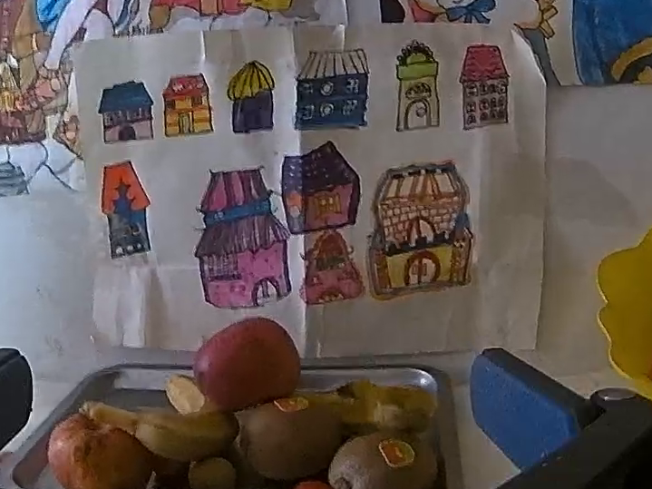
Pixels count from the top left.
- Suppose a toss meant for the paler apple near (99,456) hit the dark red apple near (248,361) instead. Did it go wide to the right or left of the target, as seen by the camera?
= right
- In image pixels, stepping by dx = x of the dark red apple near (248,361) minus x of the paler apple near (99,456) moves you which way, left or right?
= right
